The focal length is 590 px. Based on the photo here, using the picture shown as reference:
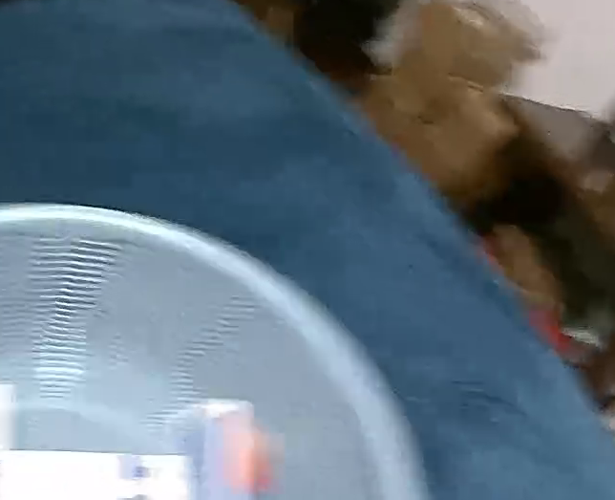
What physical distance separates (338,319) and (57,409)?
176mm

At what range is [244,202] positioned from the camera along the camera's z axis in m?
0.408

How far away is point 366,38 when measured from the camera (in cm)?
162.0

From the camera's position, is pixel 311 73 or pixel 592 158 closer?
pixel 311 73

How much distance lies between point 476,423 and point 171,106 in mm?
327

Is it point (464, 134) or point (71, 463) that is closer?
point (71, 463)

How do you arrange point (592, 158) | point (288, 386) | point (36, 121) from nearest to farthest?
point (288, 386), point (36, 121), point (592, 158)

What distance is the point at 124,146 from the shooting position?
0.409 metres

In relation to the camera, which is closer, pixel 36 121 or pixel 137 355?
pixel 137 355

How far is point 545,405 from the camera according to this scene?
0.389m

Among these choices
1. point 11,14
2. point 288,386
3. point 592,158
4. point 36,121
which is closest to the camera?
point 288,386

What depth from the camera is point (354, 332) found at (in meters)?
0.356

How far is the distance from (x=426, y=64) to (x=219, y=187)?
116.2cm

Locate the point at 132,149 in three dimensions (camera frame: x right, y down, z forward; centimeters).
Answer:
(-12.1, -7.5, 41.0)

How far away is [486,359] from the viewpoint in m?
0.391

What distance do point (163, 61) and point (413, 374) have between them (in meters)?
0.350

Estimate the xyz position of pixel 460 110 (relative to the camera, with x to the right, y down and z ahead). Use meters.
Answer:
(0.376, -0.338, 1.353)

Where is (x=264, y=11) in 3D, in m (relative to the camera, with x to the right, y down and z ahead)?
(-0.077, -0.660, 1.547)

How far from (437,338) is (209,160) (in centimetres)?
20.3

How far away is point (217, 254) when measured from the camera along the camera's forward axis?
25.3cm

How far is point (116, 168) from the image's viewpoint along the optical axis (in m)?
0.390

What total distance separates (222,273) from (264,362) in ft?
0.136

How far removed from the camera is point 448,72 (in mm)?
1381
